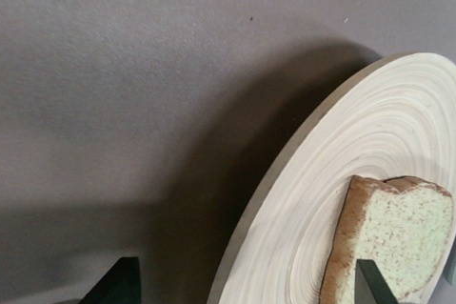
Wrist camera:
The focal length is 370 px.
alignment offset from the gripper axis to the round light-wood plate at (x=399, y=118) (centimetres; positive means left and up) = -10, +7
the round light-wood plate at (x=399, y=118) ahead of fingertips along the gripper's pointing direction (centimetres) = 10
